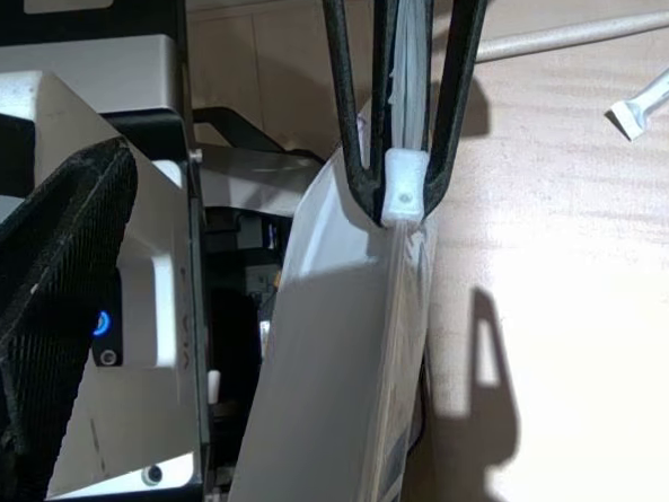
closest between the spot at x=595, y=99 and the spot at x=204, y=307 - the spot at x=595, y=99
range the spot at x=204, y=307 to the spot at x=0, y=416 - 422 millimeters
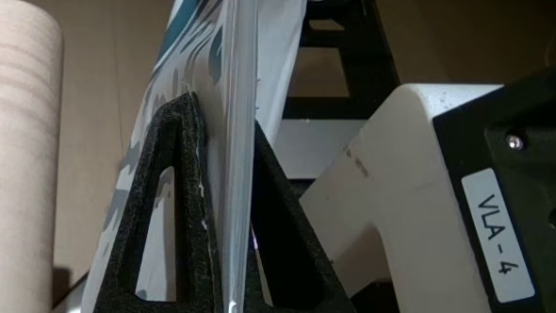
closest between the spot at x=70, y=246 and the spot at x=427, y=234 - the spot at x=427, y=234
range the spot at x=35, y=195 to the spot at x=427, y=234 - 193 millimeters
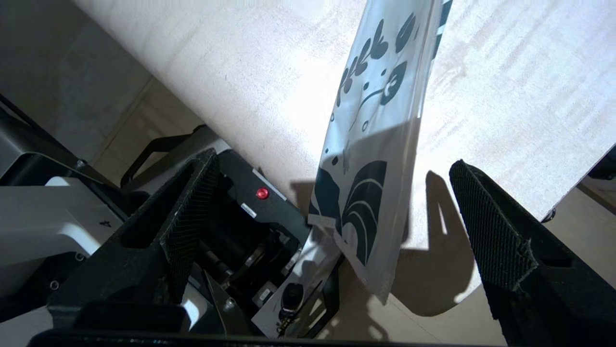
closest between the spot at x=464, y=62 and the spot at x=23, y=63 - the spot at x=464, y=62
range the spot at x=543, y=158 to the spot at x=103, y=205 - 359 millimeters
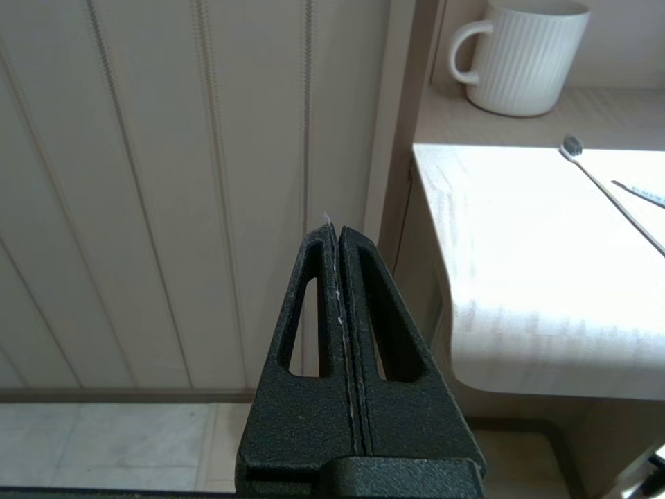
closest between the spot at x=268, y=75 and the spot at x=458, y=324 - the spot at x=458, y=324
range the spot at x=253, y=309 to the spot at x=268, y=75 - 412 millimeters
